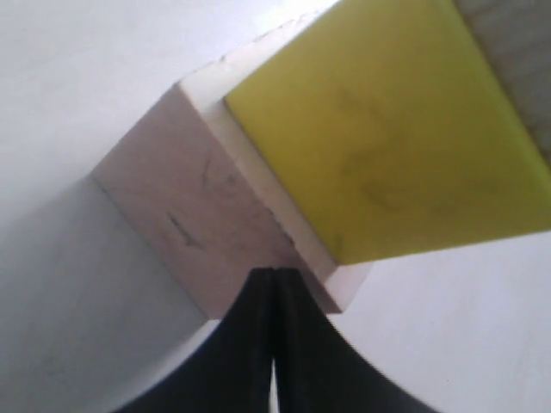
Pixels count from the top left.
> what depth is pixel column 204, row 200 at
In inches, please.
5.2 inches
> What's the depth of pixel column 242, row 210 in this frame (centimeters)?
12.2 centimeters
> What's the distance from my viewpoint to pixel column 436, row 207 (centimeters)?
9.4 centimeters
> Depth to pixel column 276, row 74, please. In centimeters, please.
10.0 centimeters
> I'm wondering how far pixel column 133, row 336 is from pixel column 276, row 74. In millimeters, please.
114 millimeters
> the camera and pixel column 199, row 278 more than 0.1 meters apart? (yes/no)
yes
